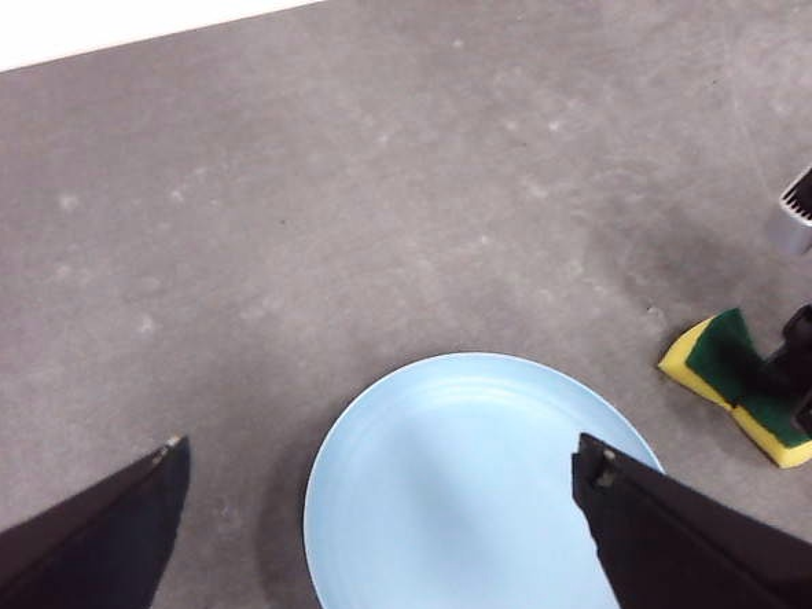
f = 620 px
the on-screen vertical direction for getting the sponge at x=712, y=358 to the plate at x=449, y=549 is down
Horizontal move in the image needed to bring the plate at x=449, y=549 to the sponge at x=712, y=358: right.
